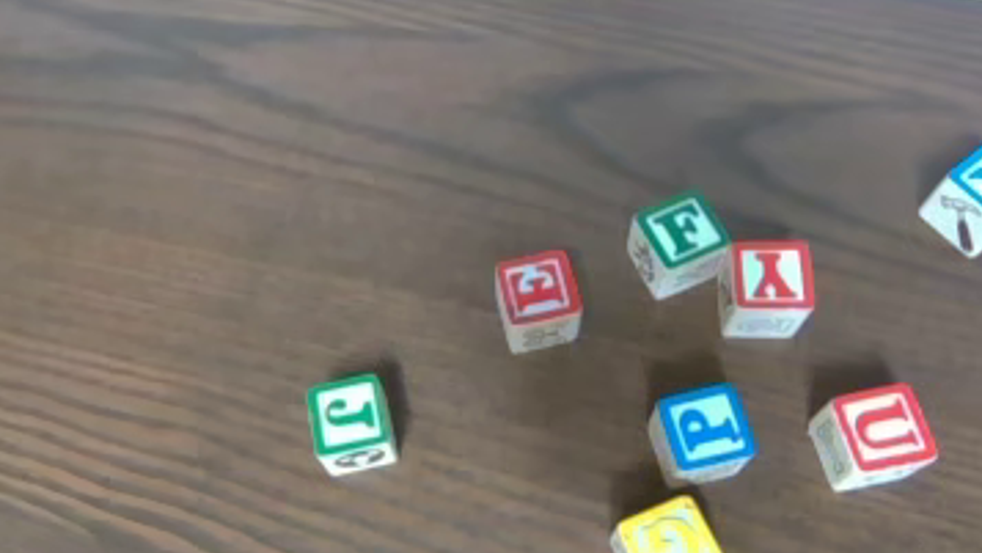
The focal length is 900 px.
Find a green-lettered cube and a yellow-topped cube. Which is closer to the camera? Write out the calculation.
Green-lettered cube: at (347, 403), depth ≈ 36.2 cm
Yellow-topped cube: at (664, 543), depth ≈ 32.5 cm
Depths: 32.5 < 36.2
Closer to the camera: yellow-topped cube
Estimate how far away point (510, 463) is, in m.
0.374
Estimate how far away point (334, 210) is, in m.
0.431
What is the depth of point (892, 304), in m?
0.375
